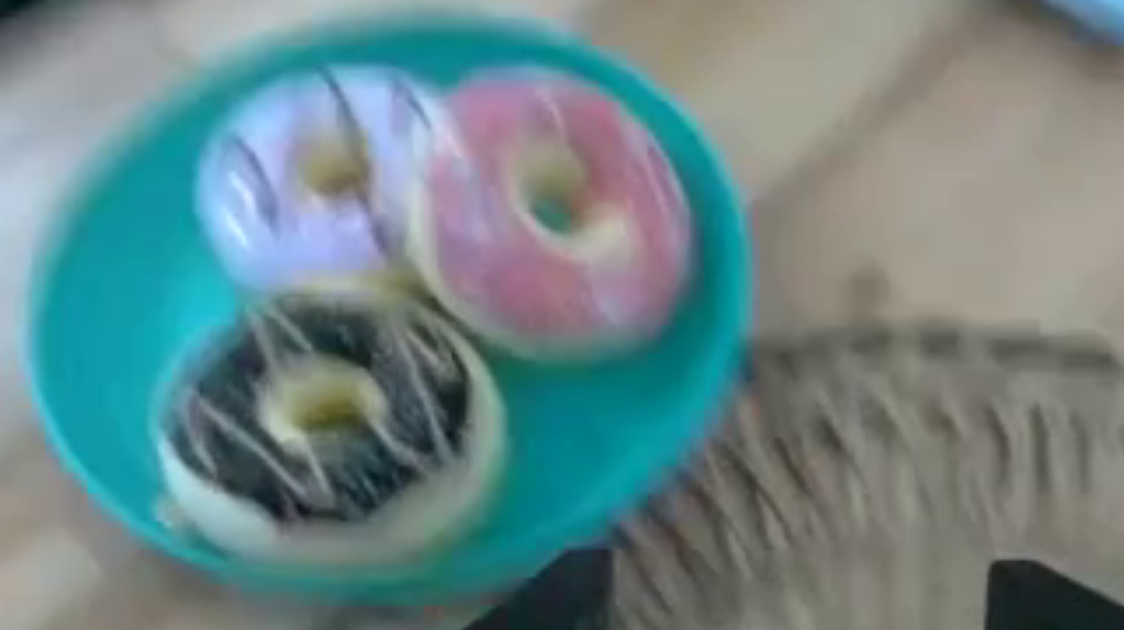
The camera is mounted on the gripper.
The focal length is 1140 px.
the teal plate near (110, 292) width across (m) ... 0.200
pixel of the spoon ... Can't see any spoon.
